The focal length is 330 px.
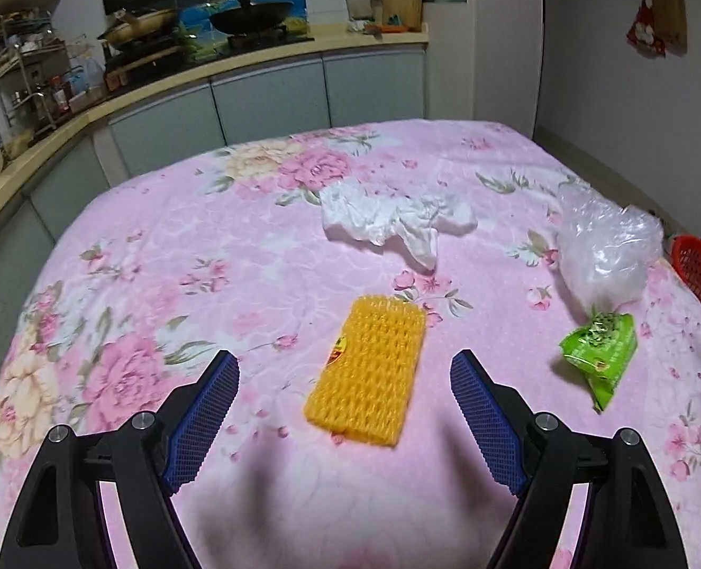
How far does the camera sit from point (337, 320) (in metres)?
0.200

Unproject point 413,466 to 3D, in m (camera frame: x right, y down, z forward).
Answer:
(0.031, 0.087, 0.136)

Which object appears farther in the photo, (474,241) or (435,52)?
(435,52)

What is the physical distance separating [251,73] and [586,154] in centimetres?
212.7

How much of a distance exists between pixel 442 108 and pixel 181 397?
118.2 centimetres

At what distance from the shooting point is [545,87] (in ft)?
5.660

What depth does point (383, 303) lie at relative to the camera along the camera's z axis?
0.598 feet

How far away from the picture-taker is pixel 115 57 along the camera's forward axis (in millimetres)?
676

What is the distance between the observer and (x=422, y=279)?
0.718 ft

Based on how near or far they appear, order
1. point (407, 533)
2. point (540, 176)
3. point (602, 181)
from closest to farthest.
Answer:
1. point (407, 533)
2. point (540, 176)
3. point (602, 181)

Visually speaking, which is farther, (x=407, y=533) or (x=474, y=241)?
(x=474, y=241)

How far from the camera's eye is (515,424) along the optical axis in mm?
73

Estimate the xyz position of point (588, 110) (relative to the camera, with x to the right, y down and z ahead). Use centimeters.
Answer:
(158.8, -112.1, 149.1)

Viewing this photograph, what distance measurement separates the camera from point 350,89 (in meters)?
0.953

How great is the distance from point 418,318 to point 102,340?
0.226 meters

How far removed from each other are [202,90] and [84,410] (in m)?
0.967

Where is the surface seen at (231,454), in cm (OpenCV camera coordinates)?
(-6.0, 8.8, 14.4)

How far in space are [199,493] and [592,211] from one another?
285 mm

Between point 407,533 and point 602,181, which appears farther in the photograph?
point 602,181

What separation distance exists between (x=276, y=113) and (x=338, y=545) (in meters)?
1.083

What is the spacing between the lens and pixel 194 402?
80 millimetres

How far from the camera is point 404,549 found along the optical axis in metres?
0.108

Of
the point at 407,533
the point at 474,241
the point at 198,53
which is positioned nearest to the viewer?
the point at 407,533
